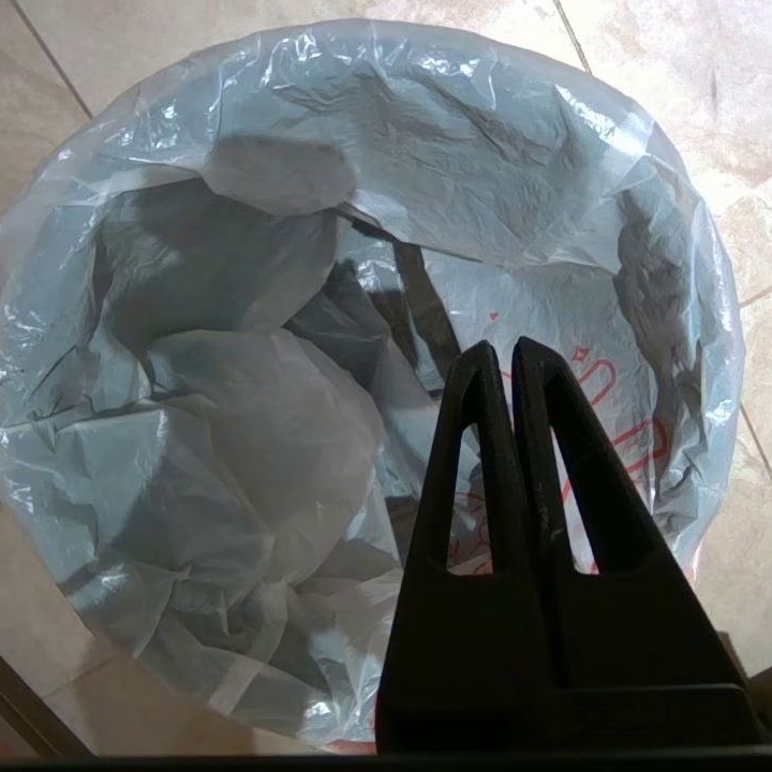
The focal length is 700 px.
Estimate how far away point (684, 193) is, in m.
0.212
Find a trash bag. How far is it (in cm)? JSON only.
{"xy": [369, 194], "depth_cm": 27.6}
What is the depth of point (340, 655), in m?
0.290
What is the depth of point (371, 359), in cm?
41.7
